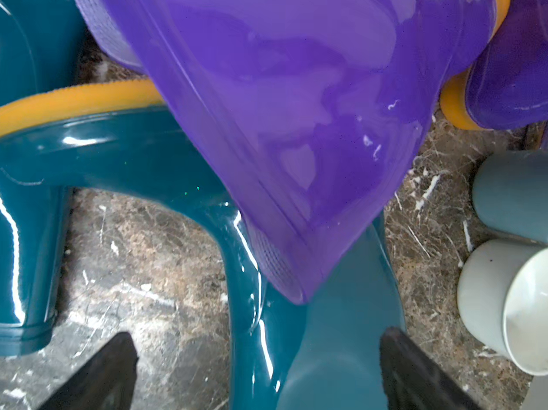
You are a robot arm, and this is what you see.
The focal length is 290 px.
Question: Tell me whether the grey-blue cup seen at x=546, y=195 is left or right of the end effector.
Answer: right

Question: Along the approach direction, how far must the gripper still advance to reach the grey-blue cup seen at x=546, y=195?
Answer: approx. 13.8 centimeters

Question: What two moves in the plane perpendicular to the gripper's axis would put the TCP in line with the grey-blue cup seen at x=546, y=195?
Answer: right by 22.5 centimeters, down by 2.4 centimeters

